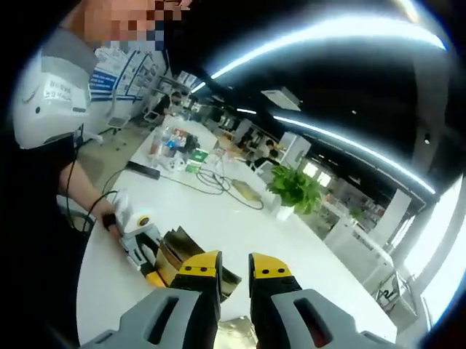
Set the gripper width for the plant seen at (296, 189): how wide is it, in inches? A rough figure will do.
My estimate is 8 inches.
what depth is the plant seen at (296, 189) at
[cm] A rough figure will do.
Its depth is about 78 centimeters.
